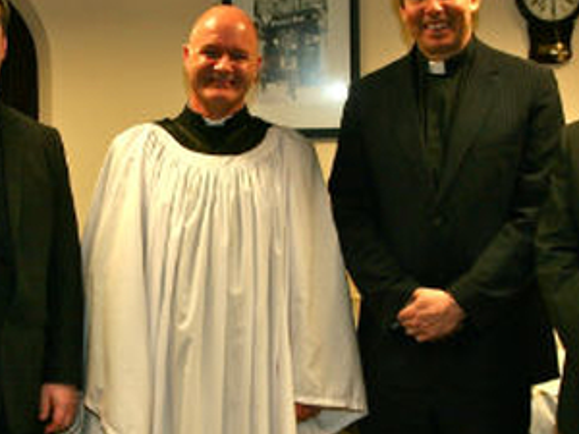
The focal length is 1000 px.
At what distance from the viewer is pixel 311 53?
4.54 metres

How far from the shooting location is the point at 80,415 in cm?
249

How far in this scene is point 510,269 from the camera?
228cm

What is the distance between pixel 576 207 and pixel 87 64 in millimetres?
2898

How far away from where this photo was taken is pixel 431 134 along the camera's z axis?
94.9 inches

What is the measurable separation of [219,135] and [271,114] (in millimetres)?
2046

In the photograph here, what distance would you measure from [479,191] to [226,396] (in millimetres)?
769

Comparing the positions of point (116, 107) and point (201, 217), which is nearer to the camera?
point (201, 217)

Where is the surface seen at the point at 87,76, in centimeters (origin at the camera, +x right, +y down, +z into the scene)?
(-93, -65, 460)

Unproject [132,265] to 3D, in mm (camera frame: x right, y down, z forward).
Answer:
(-379, 116, 2389)

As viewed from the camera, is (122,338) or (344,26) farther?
(344,26)

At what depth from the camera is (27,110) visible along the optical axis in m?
4.91

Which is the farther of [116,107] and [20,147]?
[116,107]

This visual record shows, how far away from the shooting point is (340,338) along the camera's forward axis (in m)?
2.46

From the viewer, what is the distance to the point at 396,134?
7.91 feet

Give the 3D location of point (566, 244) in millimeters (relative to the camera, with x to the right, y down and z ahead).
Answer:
(591, 60, 2224)

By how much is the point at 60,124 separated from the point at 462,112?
266cm

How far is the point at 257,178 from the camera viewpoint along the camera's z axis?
249cm

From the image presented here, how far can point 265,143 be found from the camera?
8.37 feet

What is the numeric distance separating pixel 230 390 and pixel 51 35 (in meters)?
2.66

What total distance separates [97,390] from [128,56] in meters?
2.49
